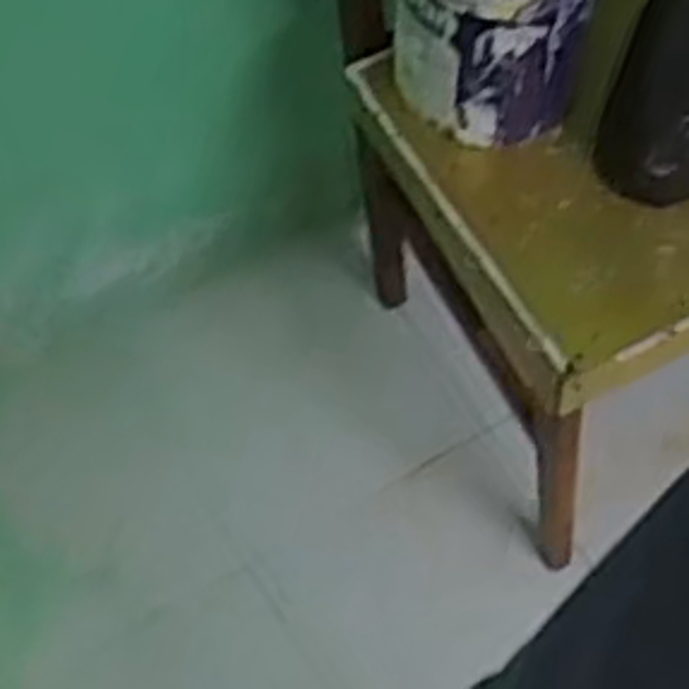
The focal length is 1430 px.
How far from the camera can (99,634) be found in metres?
1.490

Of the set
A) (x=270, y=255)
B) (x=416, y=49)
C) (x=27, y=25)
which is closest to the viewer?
(x=416, y=49)

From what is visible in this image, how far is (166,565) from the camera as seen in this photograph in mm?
1507

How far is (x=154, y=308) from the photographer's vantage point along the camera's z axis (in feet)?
5.121

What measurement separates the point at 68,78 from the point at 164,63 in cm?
10.1

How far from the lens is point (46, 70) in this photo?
149.0cm

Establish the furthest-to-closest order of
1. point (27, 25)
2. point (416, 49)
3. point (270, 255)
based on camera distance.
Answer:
point (270, 255) → point (27, 25) → point (416, 49)

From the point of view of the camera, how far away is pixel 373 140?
4.508 ft

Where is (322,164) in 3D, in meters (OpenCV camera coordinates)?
(-0.025, -0.214, 1.715)

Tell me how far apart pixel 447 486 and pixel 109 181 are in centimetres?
52.2

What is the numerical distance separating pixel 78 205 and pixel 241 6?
1.047 ft

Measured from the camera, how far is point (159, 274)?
5.117 ft

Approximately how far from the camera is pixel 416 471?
1.513 meters

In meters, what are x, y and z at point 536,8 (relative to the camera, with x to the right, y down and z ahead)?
(0.155, -0.270, 1.154)

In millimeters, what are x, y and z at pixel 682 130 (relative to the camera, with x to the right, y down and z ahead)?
(290, -183, 1220)

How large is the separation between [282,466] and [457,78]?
505mm

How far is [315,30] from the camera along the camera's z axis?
153.9 cm

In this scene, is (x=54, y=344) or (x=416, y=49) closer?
(x=416, y=49)

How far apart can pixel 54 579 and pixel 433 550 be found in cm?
39.9

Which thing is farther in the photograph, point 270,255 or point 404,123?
point 270,255

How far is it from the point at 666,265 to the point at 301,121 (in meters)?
0.581

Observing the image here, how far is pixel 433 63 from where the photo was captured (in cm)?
124.0

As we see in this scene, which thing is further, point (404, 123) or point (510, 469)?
point (510, 469)
